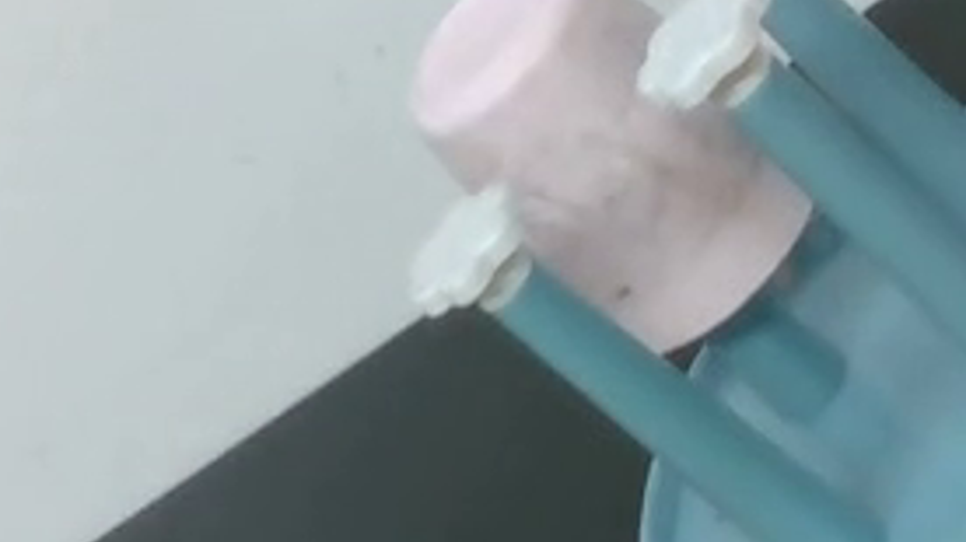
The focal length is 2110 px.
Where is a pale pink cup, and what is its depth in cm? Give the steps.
Pixel: (649, 204)
Edge pixels: (461, 0), (753, 292)
Size in the image = sqrt((753 - 461)**2 + (292 - 0)**2) = 413 px
True size ~ 9.8 cm
Depth = focal length * true size / size in the image = 2110 * 9.8 / 413 = 50.1 cm
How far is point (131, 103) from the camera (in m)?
0.78
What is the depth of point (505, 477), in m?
0.68
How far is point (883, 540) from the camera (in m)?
0.51
